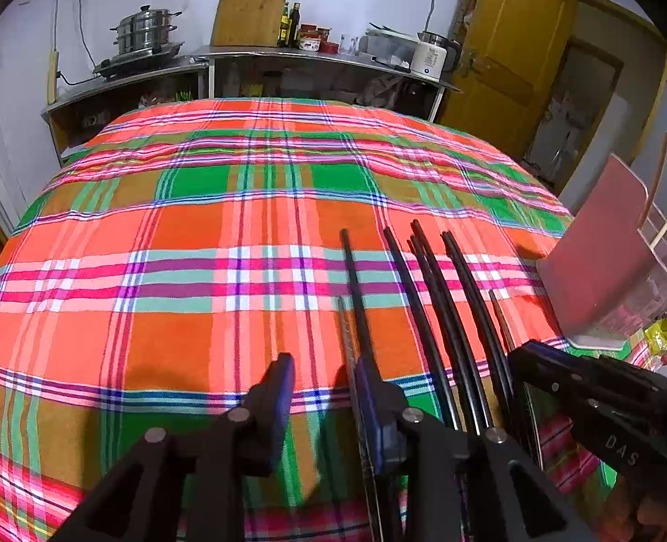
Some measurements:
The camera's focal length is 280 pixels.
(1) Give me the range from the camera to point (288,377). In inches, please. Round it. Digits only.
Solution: 4
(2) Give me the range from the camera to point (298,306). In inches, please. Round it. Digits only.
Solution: 6
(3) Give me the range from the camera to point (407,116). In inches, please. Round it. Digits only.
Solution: 18
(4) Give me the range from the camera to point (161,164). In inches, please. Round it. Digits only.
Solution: 8
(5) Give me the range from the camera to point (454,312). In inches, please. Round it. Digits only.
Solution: 6
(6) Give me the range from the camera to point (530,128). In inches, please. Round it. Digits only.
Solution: 56
